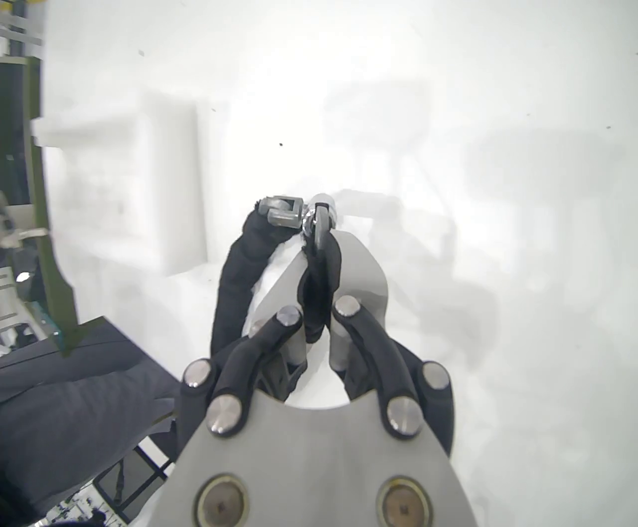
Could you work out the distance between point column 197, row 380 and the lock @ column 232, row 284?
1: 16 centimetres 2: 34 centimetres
1
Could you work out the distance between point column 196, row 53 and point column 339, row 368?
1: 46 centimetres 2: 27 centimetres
2
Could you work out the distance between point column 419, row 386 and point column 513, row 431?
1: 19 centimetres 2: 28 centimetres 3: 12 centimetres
1
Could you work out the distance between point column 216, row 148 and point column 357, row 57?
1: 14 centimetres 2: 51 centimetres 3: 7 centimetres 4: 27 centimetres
1
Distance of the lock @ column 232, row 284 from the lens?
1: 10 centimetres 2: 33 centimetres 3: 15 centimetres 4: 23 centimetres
4
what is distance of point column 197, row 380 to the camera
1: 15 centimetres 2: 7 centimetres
2
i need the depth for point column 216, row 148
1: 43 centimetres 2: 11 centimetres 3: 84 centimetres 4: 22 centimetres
4
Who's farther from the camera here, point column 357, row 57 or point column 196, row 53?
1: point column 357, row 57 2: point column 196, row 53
2
